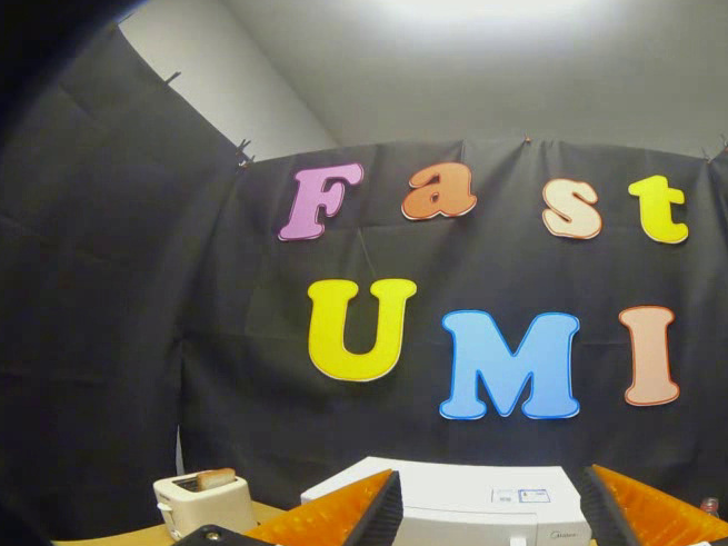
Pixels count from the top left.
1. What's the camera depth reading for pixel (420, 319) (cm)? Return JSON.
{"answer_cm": 91.5}
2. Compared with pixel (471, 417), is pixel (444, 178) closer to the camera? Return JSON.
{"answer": false}
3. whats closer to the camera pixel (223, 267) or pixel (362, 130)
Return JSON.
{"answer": "pixel (223, 267)"}
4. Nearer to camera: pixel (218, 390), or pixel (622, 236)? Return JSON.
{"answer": "pixel (622, 236)"}
